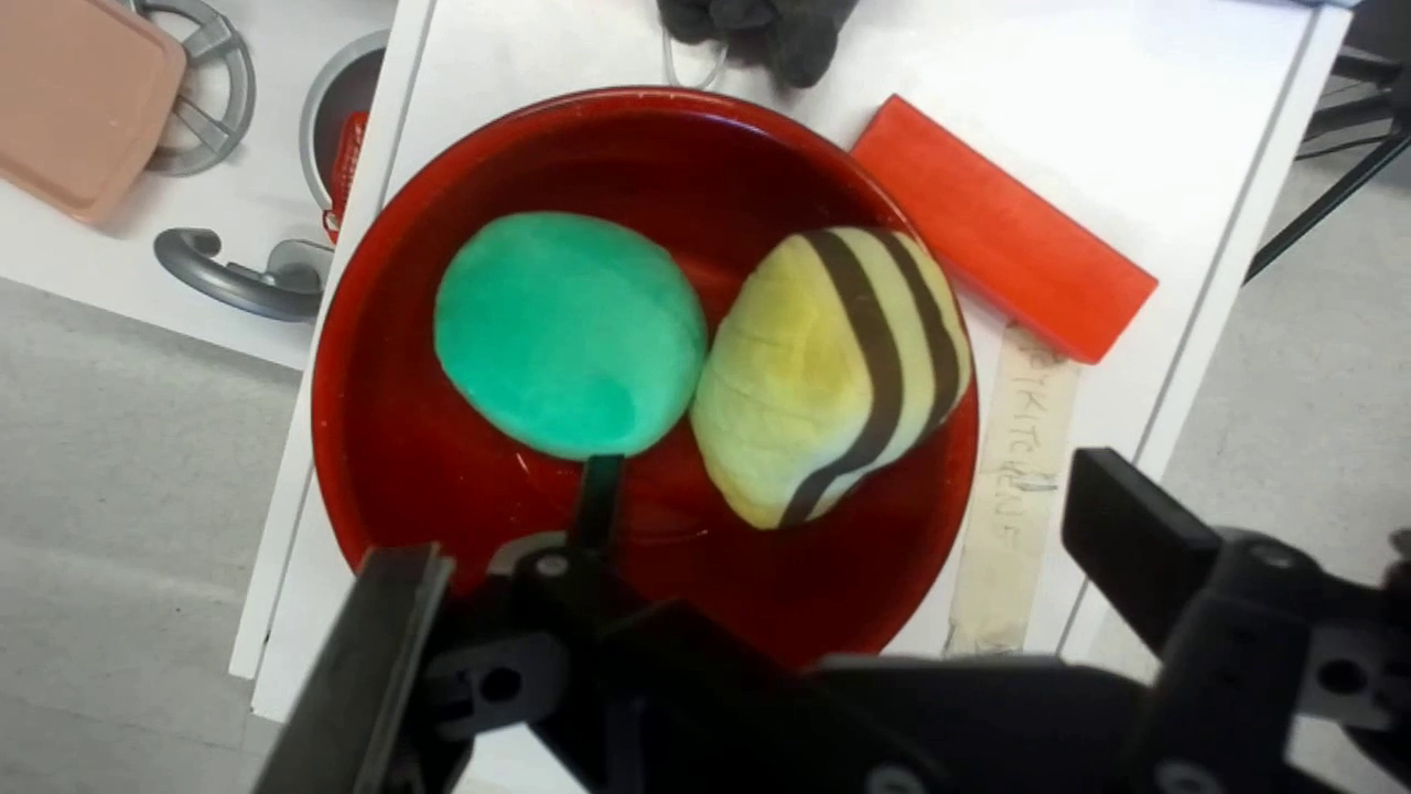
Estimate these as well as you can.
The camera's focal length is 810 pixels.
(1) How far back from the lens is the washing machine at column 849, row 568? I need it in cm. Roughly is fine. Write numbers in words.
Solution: Washing machine not visible.
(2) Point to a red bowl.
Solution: column 363, row 484
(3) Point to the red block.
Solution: column 1004, row 226
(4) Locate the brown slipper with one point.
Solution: Not in view.
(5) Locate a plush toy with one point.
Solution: column 804, row 375
